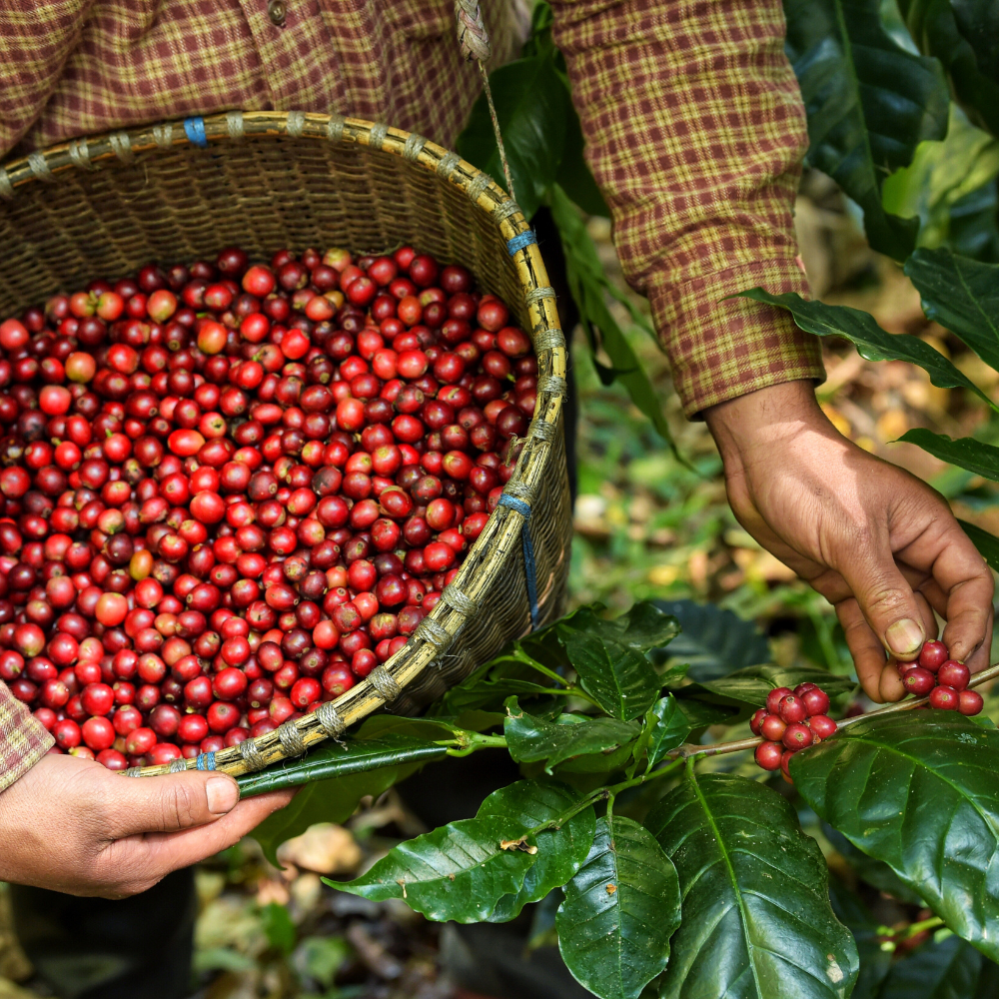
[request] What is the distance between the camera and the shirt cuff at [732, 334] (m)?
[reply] Depth: 0.704 meters.
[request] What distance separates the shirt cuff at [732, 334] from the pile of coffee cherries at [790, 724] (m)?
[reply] Just about 0.206 meters.
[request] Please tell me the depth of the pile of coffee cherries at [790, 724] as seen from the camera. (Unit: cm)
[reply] Roughly 64.4 centimeters.
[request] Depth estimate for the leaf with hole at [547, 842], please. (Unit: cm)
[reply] Roughly 61.1 centimeters from the viewpoint.
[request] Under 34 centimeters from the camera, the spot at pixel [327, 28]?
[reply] Nope.
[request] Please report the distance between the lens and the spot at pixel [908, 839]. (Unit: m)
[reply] The depth is 0.567 meters.
